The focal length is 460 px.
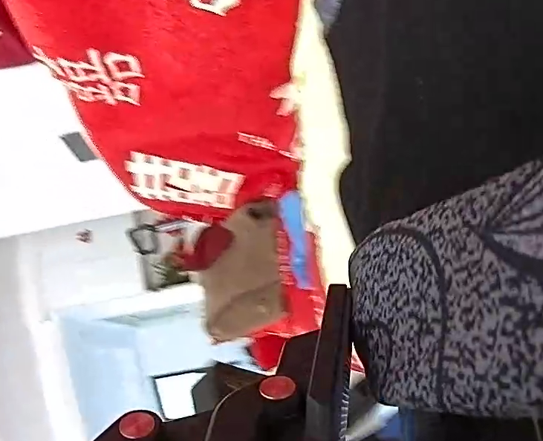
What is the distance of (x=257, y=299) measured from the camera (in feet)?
4.852

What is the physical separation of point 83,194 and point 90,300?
155.3 cm

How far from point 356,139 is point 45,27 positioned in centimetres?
64.8

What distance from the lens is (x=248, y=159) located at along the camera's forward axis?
1140 mm

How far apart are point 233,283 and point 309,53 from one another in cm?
105.6

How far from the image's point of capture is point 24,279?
311.8 cm

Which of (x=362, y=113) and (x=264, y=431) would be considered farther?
(x=362, y=113)

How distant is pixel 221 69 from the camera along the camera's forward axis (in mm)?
768

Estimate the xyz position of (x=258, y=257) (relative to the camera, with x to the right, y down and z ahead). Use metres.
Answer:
(-0.042, 0.119, 1.461)

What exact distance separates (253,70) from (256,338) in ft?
3.664

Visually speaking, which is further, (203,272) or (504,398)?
(203,272)

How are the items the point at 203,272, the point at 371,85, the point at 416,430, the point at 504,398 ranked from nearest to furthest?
1. the point at 504,398
2. the point at 416,430
3. the point at 371,85
4. the point at 203,272

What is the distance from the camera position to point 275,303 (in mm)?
1430

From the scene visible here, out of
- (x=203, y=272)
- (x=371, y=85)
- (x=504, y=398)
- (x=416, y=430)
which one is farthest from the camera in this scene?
(x=203, y=272)

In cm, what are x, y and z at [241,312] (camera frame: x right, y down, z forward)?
(-10.9, 30.9, 153.6)

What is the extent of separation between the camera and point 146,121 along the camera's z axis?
1039 mm

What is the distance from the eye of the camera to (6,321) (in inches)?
117.07

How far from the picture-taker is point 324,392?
0.083 metres

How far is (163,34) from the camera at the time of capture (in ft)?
2.325

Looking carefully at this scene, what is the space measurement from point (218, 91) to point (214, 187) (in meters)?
0.526

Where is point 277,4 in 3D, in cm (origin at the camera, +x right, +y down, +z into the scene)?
(-0.1, -30.3, 59.8)

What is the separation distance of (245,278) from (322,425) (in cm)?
144.0

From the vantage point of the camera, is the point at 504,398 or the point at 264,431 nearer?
the point at 504,398
